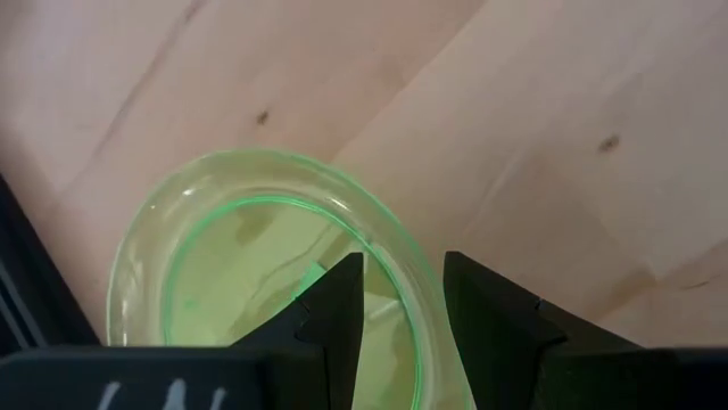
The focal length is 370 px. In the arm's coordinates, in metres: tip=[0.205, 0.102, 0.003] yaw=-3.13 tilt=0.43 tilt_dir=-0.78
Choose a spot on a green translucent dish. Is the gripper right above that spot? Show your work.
Green translucent dish: pixel (256, 216)
Where the gripper would land: (411, 264)
Error right in the image ≈ -0.062 m
Error up in the image ≈ 0.015 m
Image right, in the arm's axes = (cos(yaw), sin(yaw)) = (cos(-3.13), sin(-3.13)) = (-1.000, -0.012)
Image up, in the arm's axes = (-sin(yaw), cos(yaw)) = (0.012, -1.000)
Move = error right * image right + error up * image up = -0.062 * (-1.000, -0.012) + 0.015 * (0.012, -1.000) = (0.062, -0.014) m
New position = tip + move = (0.205, 0.102) + (0.062, -0.014) = (0.267, 0.088) m
Length of the move = sqrt(0.062^2 + (-0.014)^2) = 0.064 m
Lined up (within 0.02 m)? 0.064 >= 0.02, so no
